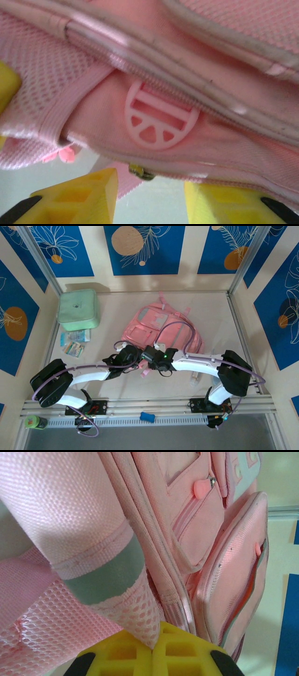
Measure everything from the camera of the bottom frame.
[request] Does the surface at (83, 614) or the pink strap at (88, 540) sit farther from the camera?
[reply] The surface at (83, 614).
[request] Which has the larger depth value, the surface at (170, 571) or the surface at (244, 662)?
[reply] The surface at (244, 662).
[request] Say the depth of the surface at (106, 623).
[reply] 9.9 cm.
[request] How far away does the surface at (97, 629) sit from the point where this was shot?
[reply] 9.7 cm.
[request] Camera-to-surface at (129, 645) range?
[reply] 7.1 cm.
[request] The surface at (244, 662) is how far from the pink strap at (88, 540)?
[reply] 68.8 cm.
